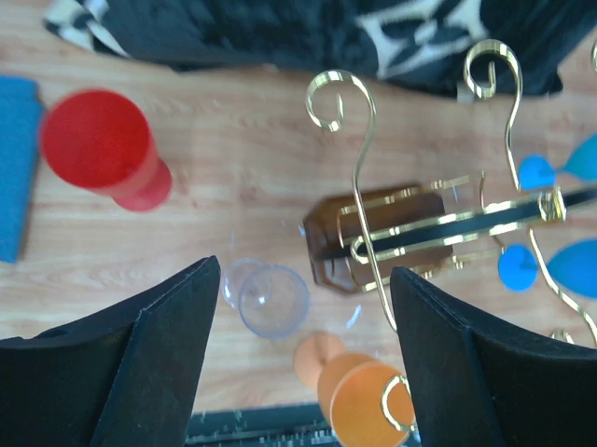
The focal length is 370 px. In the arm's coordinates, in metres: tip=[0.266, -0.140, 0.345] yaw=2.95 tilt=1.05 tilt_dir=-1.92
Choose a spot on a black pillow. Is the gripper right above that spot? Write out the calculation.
Black pillow: pixel (409, 44)
Going straight down, the gripper lands at: (238, 278)
Offset right in the picture ≈ 0.155 m
Offset up in the picture ≈ 0.250 m
Picture right, in the arm's axes = (cos(yaw), sin(yaw)) = (cos(2.95), sin(2.95)) = (-0.982, 0.190)
Picture up, in the arm's axes = (-sin(yaw), cos(yaw)) = (-0.190, -0.982)
Move = offset right × picture right + offset up × picture up = 0.155 × (-0.982, 0.190) + 0.250 × (-0.190, -0.982) = (-0.200, -0.216) m
Goal = tip + move = (0.266, -0.140) + (-0.200, -0.216) = (0.066, -0.356) m
Distance to move = √((-0.200)² + (-0.216)²) = 0.294 m
Lined up (within 0.02 m)? 0.294 ≥ 0.02, so no
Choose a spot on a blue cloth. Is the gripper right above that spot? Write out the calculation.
Blue cloth: pixel (21, 112)
Going straight down, the gripper lands at: (238, 278)
Offset right in the picture ≈ -0.254 m
Offset up in the picture ≈ 0.179 m
Picture right, in the arm's axes = (cos(yaw), sin(yaw)) = (cos(2.95), sin(2.95)) = (-0.982, 0.190)
Picture up, in the arm's axes = (-sin(yaw), cos(yaw)) = (-0.190, -0.982)
Move = offset right × picture right + offset up × picture up = -0.254 × (-0.982, 0.190) + 0.179 × (-0.190, -0.982) = (0.215, -0.224) m
Goal = tip + move = (0.266, -0.140) + (0.215, -0.224) = (0.481, -0.364) m
Distance to move = √(0.215² + (-0.224)²) = 0.310 m
Lined up (within 0.02 m)? 0.310 ≥ 0.02, so no
